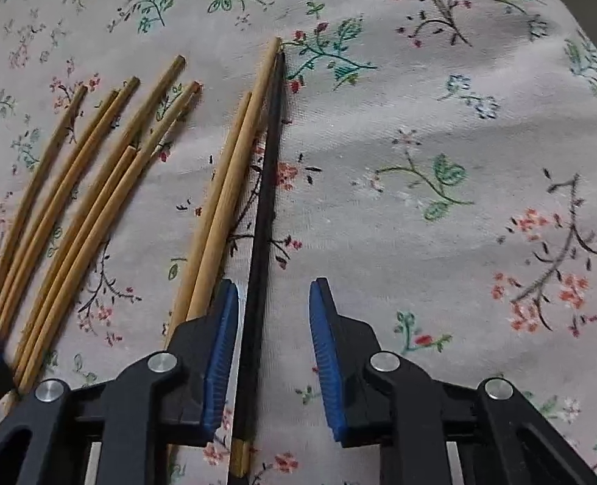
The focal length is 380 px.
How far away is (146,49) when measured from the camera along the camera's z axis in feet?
0.536

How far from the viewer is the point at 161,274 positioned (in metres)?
0.159

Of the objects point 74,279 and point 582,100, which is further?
point 74,279

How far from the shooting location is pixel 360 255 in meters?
0.130

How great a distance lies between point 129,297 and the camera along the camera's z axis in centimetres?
16.5

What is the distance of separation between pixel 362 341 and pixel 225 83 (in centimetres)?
11.9

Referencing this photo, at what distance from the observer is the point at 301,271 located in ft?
0.450

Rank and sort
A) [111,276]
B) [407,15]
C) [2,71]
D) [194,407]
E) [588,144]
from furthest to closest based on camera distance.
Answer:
1. [2,71]
2. [111,276]
3. [407,15]
4. [588,144]
5. [194,407]

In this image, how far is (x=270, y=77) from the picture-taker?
0.140 meters

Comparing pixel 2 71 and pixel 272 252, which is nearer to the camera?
pixel 272 252

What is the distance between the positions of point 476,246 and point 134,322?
0.488 ft

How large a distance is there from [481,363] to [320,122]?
0.346 feet

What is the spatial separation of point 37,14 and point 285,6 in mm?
221

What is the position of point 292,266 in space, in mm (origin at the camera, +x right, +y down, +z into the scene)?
(-2, 9, 138)

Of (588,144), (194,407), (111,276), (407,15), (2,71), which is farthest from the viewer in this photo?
(2,71)

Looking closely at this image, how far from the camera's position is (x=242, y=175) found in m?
0.143

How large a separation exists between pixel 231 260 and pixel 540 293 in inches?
4.55

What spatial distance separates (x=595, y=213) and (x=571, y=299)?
3.1 centimetres

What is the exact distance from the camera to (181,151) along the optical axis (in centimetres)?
15.6

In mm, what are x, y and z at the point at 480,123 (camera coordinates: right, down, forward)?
(64, -40, 115)

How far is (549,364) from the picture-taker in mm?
106

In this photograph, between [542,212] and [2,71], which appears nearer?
[542,212]

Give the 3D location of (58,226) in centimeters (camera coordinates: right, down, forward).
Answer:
(-13.8, -0.6, 18.5)
